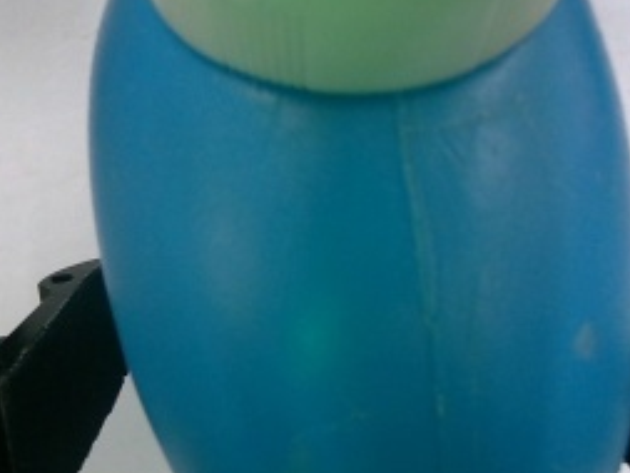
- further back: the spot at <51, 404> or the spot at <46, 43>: spot at <46, 43>
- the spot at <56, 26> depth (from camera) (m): 0.29
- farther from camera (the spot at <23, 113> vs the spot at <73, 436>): spot at <23, 113>
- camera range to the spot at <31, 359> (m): 0.07
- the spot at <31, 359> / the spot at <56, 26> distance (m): 0.28
